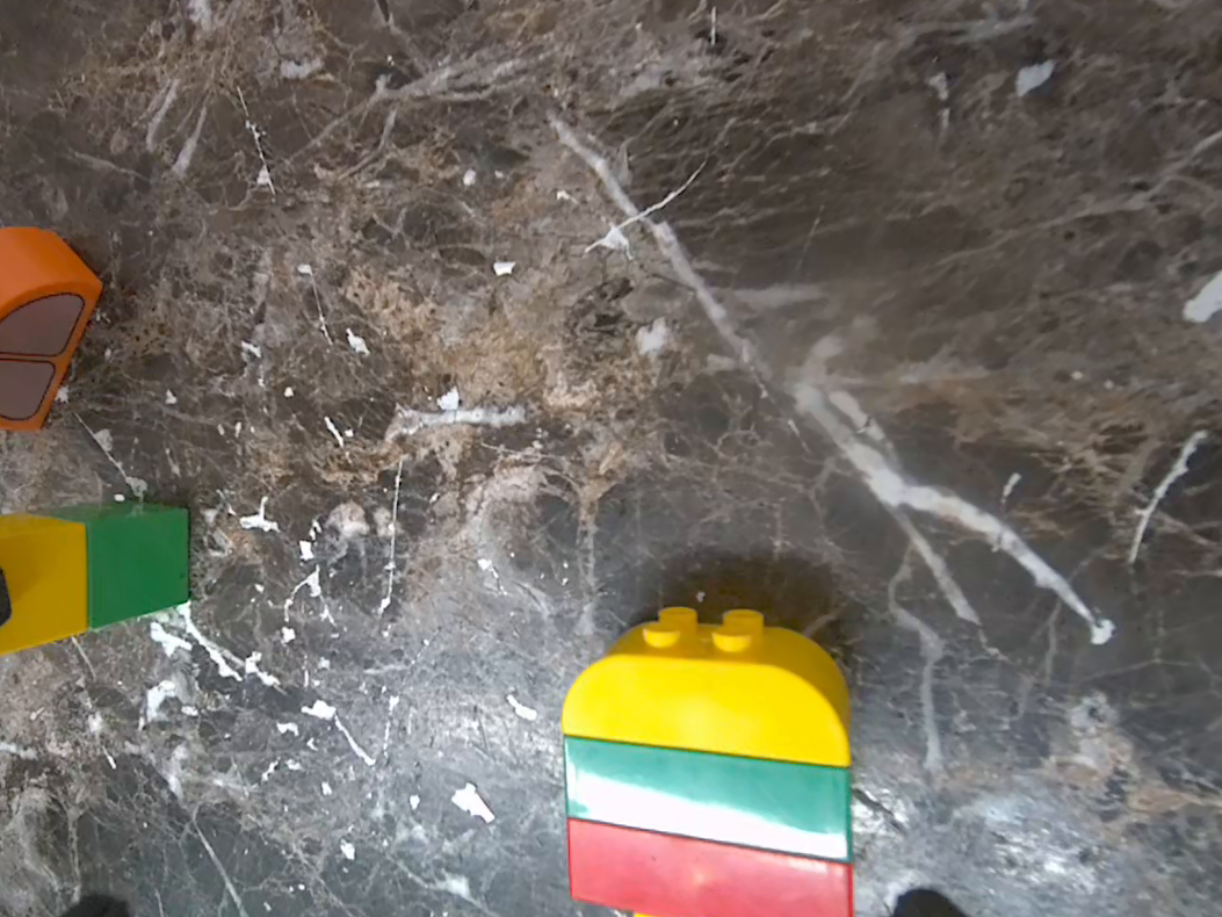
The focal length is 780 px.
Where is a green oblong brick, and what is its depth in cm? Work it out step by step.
Position in the image: (780, 806)
Edges: (567, 782), (850, 815)
Apparent span = sqrt((850 - 567)**2 + (815 - 782)**2) = 285 px
Real span ~ 6.2 cm
Distance from the camera = focal length * real span / apparent span = 780 * 6.2 / 285 = 17.0 cm
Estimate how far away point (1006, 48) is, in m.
0.17
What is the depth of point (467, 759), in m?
0.24
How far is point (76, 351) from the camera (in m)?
0.29
